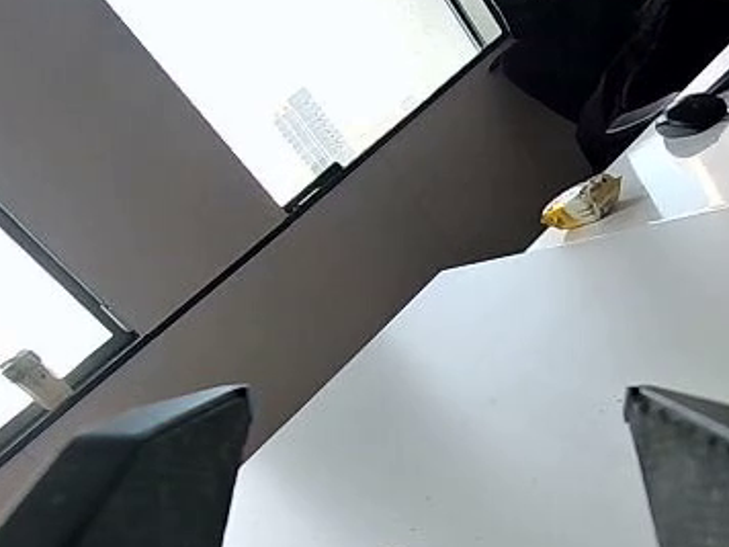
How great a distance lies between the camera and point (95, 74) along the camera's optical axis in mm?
1518

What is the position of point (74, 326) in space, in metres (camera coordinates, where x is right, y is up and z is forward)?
(-0.671, -0.135, 1.577)

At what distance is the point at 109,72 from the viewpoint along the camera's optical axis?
1.53 m

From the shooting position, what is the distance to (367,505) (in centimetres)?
55.0

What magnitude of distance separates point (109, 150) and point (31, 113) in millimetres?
155

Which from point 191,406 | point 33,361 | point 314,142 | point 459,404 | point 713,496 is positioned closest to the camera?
point 713,496

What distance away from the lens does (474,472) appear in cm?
46.7

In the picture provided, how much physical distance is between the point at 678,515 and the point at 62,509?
0.247 feet

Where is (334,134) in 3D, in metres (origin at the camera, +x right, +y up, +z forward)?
(-0.074, 0.377, 1.828)

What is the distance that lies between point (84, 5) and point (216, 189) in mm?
446

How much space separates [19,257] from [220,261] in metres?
0.44

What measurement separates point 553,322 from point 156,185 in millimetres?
1160

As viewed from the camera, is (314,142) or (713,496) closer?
(713,496)

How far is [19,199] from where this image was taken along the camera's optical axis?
1.46 m

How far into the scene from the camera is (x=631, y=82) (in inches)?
59.28

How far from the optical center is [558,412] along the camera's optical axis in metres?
0.45

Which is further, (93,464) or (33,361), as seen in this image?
(33,361)

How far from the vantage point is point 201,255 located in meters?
1.54

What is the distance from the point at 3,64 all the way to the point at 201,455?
1618 millimetres

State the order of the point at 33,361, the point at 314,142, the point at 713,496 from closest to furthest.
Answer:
the point at 713,496 → the point at 33,361 → the point at 314,142

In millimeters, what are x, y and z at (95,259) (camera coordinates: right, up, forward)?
(-578, 22, 1482)

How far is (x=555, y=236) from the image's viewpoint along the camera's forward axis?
0.81m

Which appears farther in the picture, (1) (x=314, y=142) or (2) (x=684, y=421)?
(1) (x=314, y=142)
